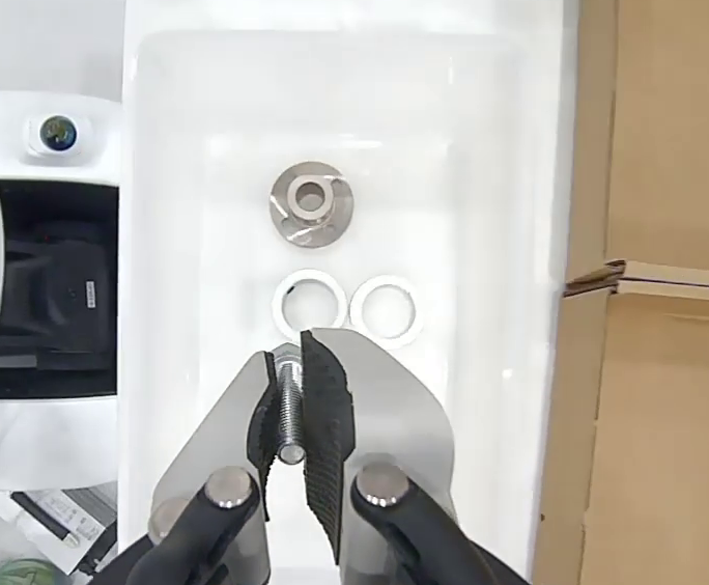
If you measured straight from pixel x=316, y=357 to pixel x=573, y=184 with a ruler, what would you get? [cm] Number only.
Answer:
27.4
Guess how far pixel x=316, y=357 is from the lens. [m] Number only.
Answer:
0.119
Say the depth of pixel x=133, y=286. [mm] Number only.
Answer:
337
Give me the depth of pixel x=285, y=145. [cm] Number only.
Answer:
35.0
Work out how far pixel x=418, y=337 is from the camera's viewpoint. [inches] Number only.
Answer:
13.4
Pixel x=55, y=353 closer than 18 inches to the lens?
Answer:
No.
